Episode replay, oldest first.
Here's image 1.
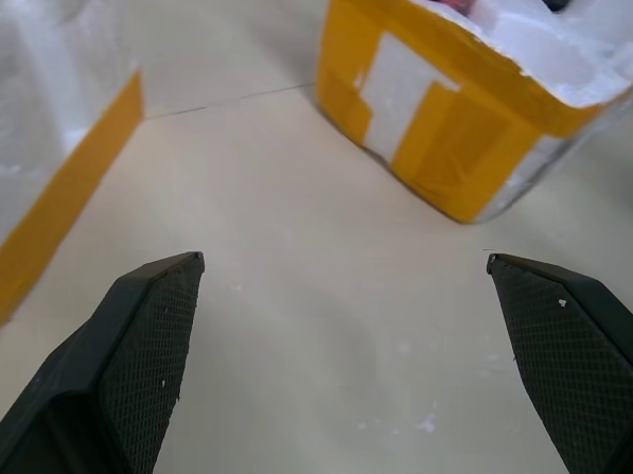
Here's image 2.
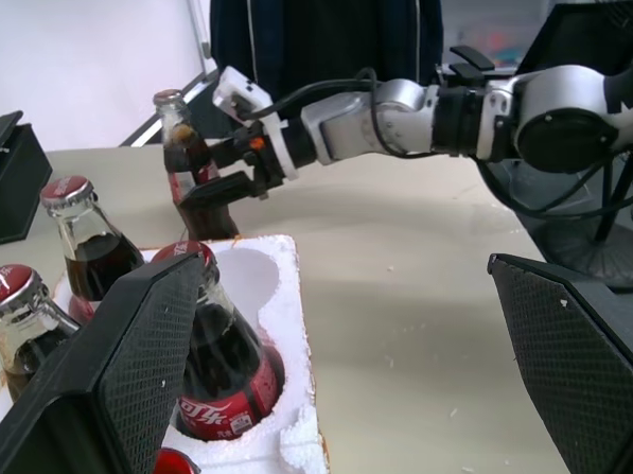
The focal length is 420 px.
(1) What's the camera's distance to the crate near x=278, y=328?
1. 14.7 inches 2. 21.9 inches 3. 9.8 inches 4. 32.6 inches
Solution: 3
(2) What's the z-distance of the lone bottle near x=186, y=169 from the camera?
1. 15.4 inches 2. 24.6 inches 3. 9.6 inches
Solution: 1
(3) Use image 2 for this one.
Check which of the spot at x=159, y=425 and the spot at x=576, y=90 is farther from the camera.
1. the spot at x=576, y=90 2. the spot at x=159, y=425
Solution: 1
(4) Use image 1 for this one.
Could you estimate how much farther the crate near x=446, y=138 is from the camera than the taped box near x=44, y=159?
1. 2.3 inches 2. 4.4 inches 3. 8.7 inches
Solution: 1
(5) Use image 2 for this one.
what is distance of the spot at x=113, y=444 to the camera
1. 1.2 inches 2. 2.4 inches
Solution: 2
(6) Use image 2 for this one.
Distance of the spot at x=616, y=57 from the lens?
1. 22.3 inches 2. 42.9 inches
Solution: 2
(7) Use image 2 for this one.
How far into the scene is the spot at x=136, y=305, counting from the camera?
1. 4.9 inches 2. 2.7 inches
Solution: 2
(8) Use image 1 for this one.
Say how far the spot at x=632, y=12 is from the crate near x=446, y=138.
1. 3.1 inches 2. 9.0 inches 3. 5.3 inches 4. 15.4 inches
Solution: 3
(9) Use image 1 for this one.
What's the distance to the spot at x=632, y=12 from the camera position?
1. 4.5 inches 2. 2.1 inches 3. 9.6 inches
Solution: 3
